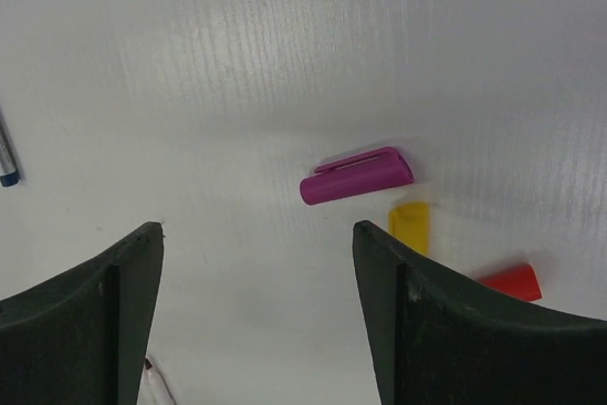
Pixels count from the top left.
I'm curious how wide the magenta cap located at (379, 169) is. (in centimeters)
1.4 cm, roughly.
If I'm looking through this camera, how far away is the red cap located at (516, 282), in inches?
Close to 6.0 in.
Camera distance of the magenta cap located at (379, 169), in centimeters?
Roughly 15.4 cm from the viewpoint.
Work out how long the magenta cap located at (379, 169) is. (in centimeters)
I'd put the magenta cap located at (379, 169) at 4.1 cm.
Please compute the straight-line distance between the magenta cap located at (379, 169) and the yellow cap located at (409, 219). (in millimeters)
It comes to 23 mm.
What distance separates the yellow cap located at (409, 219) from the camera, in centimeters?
The yellow cap located at (409, 219) sits about 15.9 cm away.
